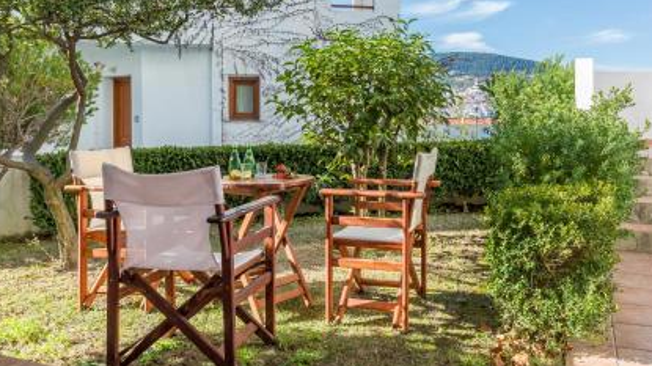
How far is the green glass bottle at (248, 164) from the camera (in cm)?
505.3
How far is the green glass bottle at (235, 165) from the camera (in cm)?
507.2
